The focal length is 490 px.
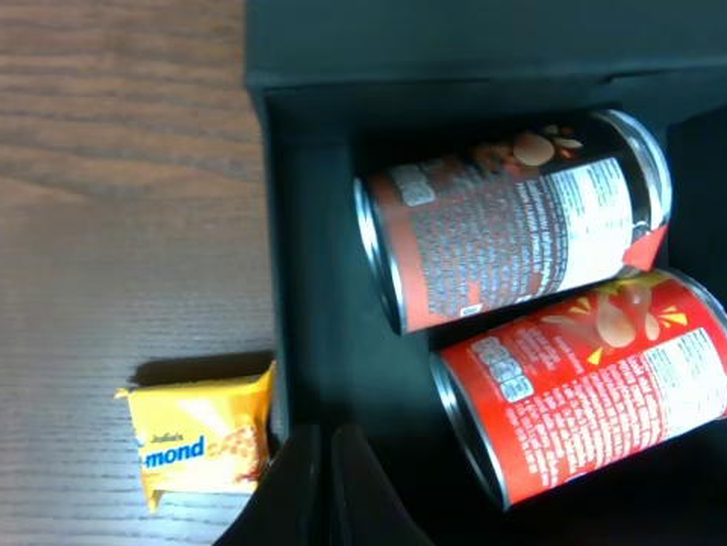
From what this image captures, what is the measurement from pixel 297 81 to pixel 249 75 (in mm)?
16

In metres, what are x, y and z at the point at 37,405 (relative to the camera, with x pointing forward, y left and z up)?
(0.227, 0.160, -0.065)

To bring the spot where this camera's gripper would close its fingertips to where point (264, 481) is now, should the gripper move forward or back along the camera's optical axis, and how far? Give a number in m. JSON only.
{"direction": "back", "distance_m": 0.027}

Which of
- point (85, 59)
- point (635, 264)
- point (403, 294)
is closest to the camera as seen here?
point (403, 294)

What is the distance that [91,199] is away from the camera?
0.23 meters

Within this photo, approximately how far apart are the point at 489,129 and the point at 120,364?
0.21 meters

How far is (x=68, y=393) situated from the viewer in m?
0.23

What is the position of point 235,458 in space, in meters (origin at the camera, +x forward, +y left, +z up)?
(0.213, 0.057, -0.082)

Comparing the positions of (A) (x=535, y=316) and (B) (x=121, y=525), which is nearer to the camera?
(A) (x=535, y=316)

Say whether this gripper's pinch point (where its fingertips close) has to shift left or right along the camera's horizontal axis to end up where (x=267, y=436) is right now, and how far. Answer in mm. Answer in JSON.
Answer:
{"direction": "left", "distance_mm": 36}

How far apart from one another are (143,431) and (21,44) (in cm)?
19.0

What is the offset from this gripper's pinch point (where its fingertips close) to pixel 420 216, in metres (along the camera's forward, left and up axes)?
(0.077, -0.028, 0.053)

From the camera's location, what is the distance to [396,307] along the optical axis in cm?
17.5

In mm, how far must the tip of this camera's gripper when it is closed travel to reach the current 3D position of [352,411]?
152

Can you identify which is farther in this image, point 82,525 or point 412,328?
point 82,525

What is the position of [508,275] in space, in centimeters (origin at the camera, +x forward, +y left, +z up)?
(17.8, -5.1, -0.1)

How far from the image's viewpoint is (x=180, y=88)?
228mm

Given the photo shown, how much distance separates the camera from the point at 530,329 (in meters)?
0.20

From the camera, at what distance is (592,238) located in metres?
0.18

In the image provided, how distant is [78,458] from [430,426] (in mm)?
175

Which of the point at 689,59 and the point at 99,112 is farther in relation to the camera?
the point at 99,112

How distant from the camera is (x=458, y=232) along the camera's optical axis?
17.2 cm

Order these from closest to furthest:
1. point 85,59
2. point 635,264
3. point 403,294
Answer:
point 403,294 → point 635,264 → point 85,59

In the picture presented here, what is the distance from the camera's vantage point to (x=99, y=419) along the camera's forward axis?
0.23m

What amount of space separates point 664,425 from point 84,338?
25.0cm

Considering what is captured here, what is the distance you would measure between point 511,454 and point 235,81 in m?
0.20

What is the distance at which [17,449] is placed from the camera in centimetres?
22.7
